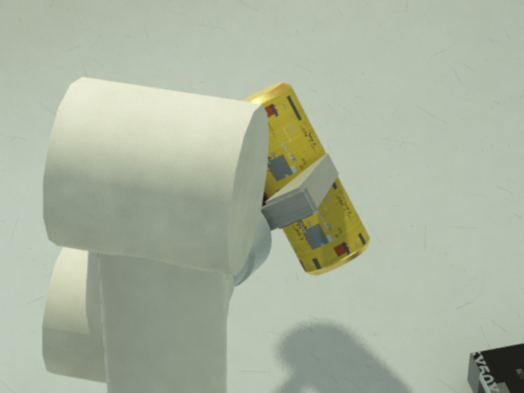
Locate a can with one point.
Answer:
(289,160)

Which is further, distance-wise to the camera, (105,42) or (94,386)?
(105,42)

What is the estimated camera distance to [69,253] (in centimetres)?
113.5

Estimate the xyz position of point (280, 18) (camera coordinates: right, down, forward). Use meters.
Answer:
(0.018, -0.171, 1.843)

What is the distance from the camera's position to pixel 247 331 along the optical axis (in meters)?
1.52

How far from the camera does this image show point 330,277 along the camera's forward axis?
1.56 metres

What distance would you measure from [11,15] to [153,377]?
2.959 feet

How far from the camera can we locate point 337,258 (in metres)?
1.36

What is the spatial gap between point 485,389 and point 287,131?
25.5 centimetres

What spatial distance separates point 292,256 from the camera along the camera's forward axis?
1583mm

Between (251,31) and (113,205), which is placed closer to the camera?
(113,205)

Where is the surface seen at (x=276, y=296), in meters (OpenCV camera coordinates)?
(0.012, 0.081, 1.546)

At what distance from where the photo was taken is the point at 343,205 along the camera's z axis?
53.79 inches

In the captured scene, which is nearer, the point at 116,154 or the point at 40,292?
the point at 116,154

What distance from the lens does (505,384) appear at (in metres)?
1.43

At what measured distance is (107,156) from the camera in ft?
3.01

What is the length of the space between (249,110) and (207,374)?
0.16m

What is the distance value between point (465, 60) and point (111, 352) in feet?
2.80
